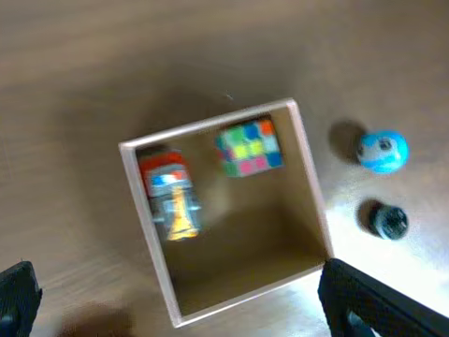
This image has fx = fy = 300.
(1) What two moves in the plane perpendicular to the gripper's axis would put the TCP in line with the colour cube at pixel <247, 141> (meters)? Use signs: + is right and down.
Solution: (0.076, 0.057)
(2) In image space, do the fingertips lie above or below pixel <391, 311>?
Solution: above
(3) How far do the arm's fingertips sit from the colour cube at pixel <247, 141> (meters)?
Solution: 0.283
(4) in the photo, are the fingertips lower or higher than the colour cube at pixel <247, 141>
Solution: lower
